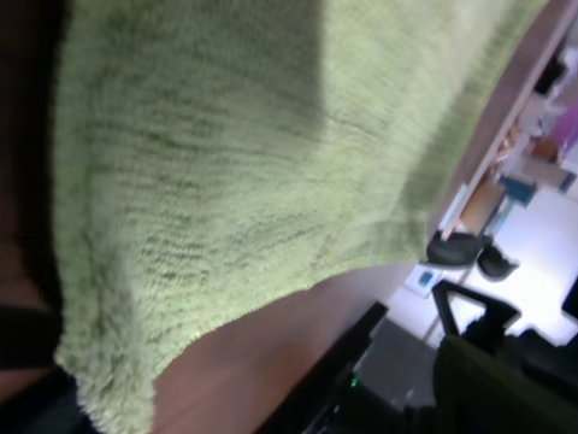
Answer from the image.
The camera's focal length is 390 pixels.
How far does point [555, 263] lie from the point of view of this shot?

Approximately 299.9 cm.

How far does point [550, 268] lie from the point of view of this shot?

Approximately 301.2 cm.

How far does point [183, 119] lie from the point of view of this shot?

Approximately 7.4 cm.

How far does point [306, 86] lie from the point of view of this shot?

Approximately 10.6 cm.

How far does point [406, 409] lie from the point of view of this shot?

Approximately 41.1 cm.

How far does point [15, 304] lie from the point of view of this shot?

Approximately 6.5 cm.

